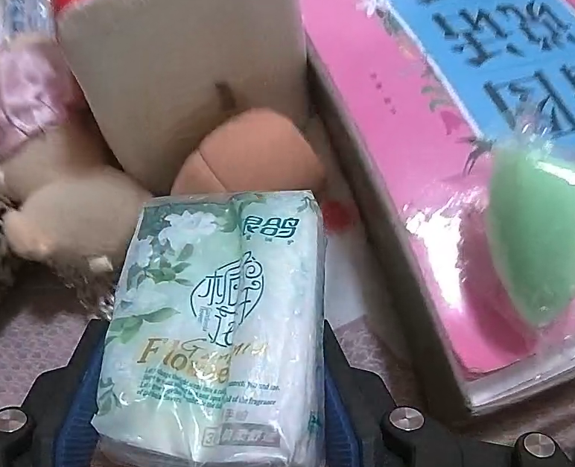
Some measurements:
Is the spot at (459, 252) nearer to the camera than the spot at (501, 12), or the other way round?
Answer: the spot at (459, 252)
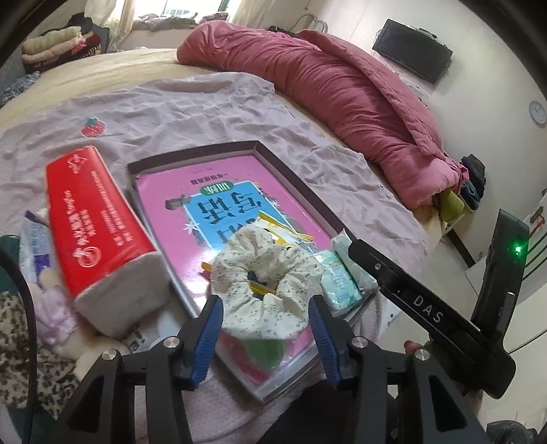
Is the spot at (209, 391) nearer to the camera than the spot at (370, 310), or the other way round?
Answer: the spot at (209, 391)
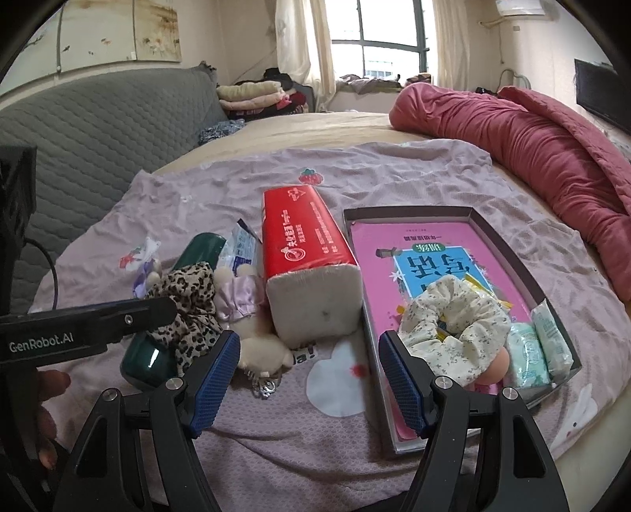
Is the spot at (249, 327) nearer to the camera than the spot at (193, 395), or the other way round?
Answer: the spot at (193, 395)
